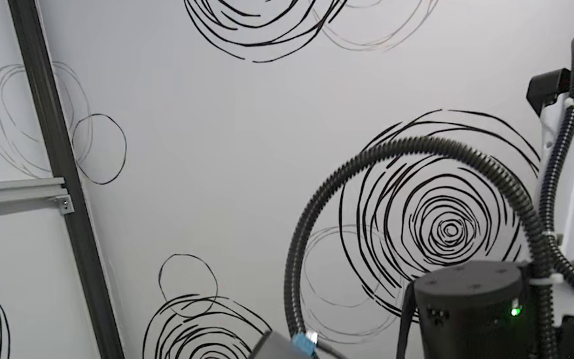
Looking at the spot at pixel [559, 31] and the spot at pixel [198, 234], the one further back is the spot at pixel [198, 234].
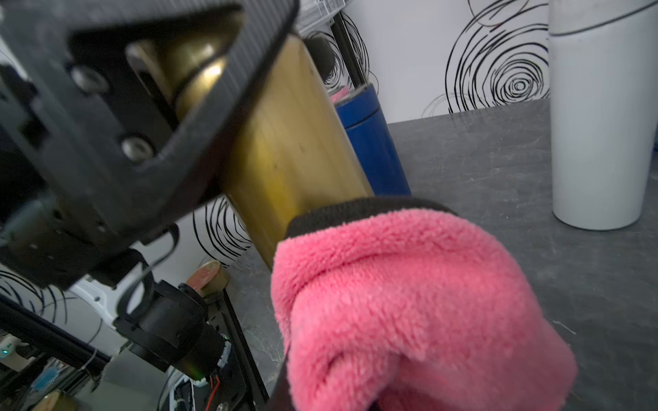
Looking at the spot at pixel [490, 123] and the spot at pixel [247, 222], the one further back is the spot at pixel [490, 123].
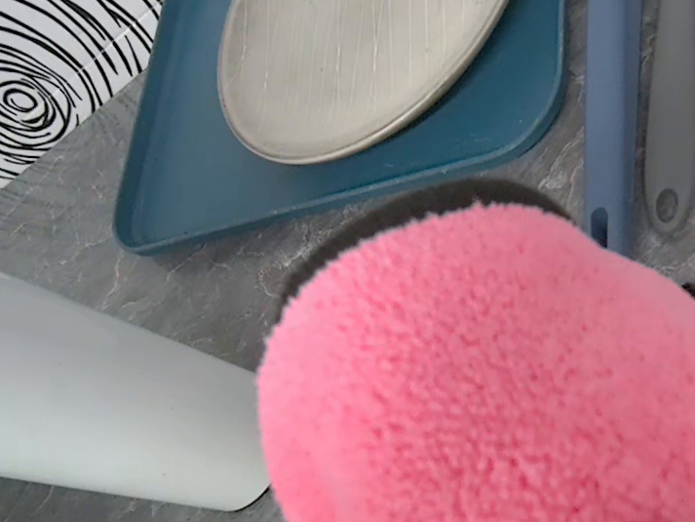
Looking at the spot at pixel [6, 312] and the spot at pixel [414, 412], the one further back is the spot at pixel [6, 312].
